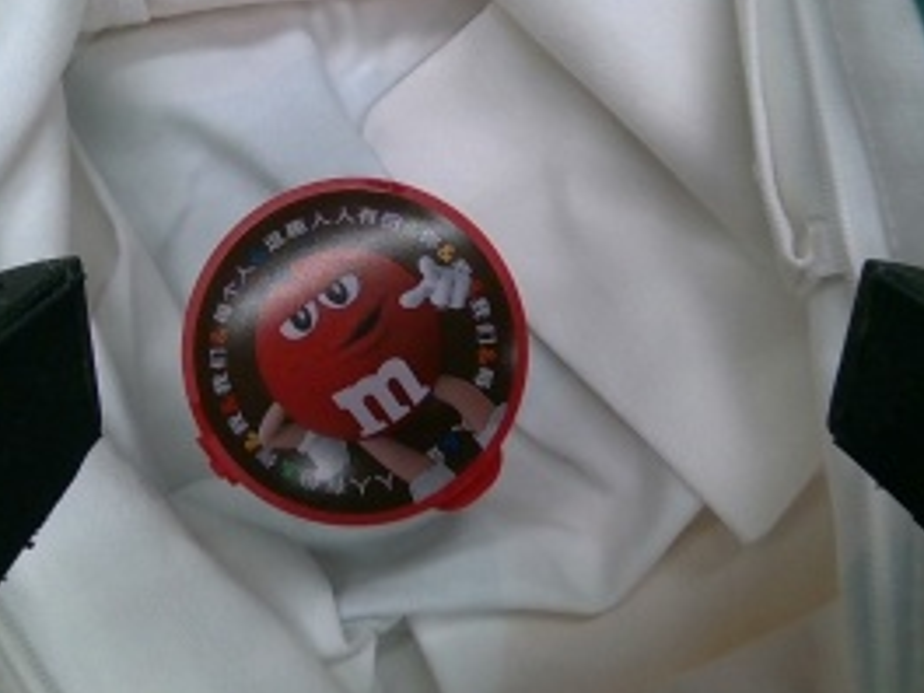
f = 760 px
Side to side, the width of the round red candy tin located at <355, 337> is about 63 mm.
In the real scene, the round red candy tin located at <355, 337> and the bag located at <47, 54> are separated by 105 mm, point to point.
Of the round red candy tin located at <355, 337> and the bag located at <47, 54>, the more distant from the viewpoint is the bag.
